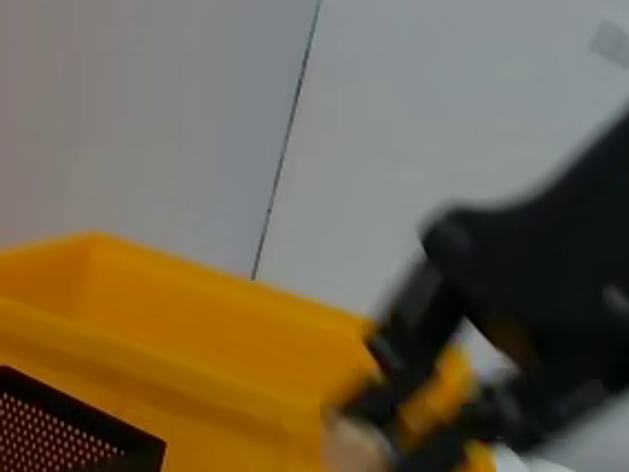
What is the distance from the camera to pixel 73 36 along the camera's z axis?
638 mm

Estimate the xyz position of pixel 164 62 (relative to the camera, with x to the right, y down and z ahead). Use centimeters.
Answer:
(-8.0, -9.3, 72.4)

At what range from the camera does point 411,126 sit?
0.885 m

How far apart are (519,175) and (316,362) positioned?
332 millimetres

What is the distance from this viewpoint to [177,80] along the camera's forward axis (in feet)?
2.450

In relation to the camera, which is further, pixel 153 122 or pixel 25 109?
pixel 153 122

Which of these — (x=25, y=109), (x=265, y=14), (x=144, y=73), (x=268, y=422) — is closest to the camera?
(x=268, y=422)

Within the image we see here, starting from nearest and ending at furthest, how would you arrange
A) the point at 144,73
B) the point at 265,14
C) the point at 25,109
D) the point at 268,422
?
the point at 268,422
the point at 25,109
the point at 144,73
the point at 265,14

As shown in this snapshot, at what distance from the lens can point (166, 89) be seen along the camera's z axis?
0.737 meters

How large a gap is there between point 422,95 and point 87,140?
278mm

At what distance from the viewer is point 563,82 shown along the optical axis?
0.849 meters

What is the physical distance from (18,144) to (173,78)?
0.450 feet

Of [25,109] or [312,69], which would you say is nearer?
[25,109]

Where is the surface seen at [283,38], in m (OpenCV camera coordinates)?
(-0.020, -0.127, 0.861)

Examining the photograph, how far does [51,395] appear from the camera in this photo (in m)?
0.435

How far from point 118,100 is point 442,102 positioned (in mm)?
261

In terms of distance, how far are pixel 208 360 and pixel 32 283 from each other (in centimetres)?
8.4

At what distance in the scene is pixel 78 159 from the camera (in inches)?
26.60

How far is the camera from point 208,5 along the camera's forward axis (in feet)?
2.473

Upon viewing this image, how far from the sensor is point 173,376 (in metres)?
0.457

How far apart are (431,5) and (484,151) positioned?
0.331 feet

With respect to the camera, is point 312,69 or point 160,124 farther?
point 312,69

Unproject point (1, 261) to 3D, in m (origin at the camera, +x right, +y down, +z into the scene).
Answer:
(-0.124, 0.010, 0.539)
